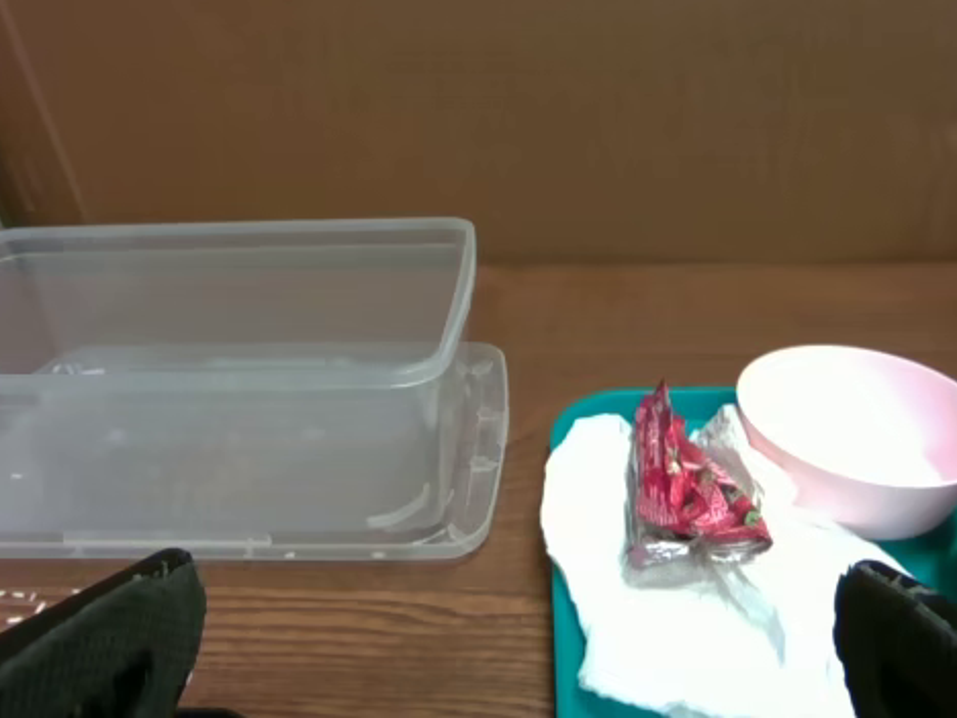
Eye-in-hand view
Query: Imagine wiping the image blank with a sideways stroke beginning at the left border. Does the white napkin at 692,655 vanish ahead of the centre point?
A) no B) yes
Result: A)
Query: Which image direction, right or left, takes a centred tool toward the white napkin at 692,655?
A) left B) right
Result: B)
